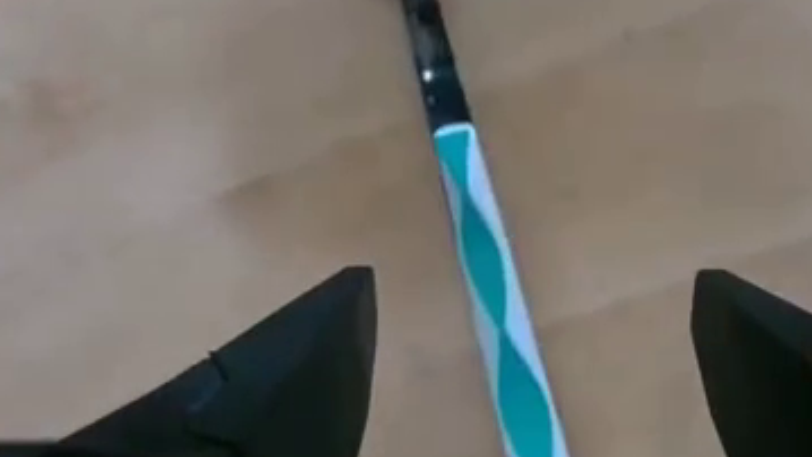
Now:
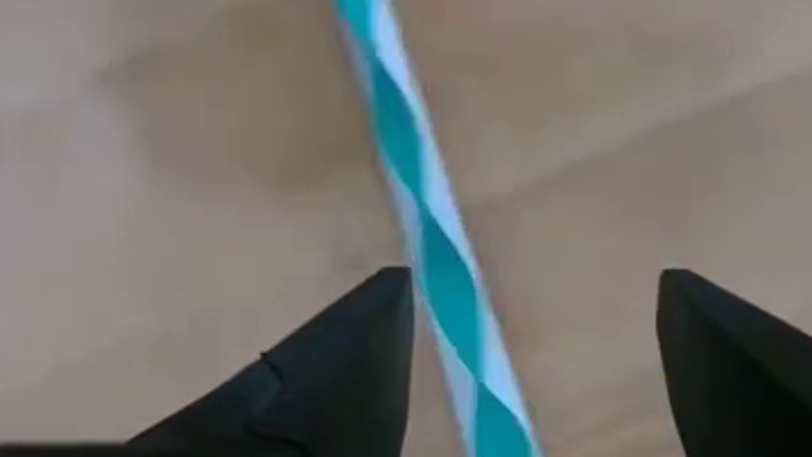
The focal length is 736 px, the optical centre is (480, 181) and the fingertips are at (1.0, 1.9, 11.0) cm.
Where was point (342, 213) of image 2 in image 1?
[426, 329]
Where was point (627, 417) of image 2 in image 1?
out of view
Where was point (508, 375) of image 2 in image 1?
out of view
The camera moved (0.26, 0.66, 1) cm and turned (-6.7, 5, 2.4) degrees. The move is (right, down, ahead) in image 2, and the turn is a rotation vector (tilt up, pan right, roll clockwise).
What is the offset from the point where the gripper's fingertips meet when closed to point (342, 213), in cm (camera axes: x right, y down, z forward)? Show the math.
In image 1: (426, 329)
Lens distortion: small
Corrected for the turn = (426, 329) rotated by (6.7, -5, -2.4) degrees = (367, 246)
Disparity in y = 246 - 213 = 33 px
Pixels from centre = 246 - 181 = 65 px
Depth = (focal length * move down - pixels from centre * move ahead) / disparity = (736 * 0.66 - 65 * 1) / 33 = (485.76 - 65) / 33 = 420.76 / 33 = 12.8 cm
Right of the camera = (x - centre x) * depth / focal length = (342 - 480) * 12.8 / 736 = -2.4 cm
Down from the camera = (y - centre y) * depth / focal length = (213 - 181) * 12.8 / 736 = 0.6 cm
From the fingertips = (right, down, depth) - fingertips = (-2.4, 0.6, 12.8) - (1.0, 1.9, 11.0) = (-3.4, -1.3, 1.8) cm
If I closed now, would that point be between the fingertips? no
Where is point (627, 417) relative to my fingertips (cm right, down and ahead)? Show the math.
In image 1: out of view, so can't triangulate
Estimated depth ≈ 15.2 cm
Right of the camera = (x - centre x) * depth / focal length = (627 - 480) * 15.2 / 736 = 3.0 cm
Down from the camera = (y - centre y) * depth / focal length = (417 - 181) * 15.2 / 736 = 4.9 cm
From the fingertips = (right, down, depth) - fingertips = (3.0, 4.9, 15.2) - (1.0, 1.9, 11.0) = (2.0, 3.0, 4.2) cm
If I closed now, would that point be between the fingertips? no
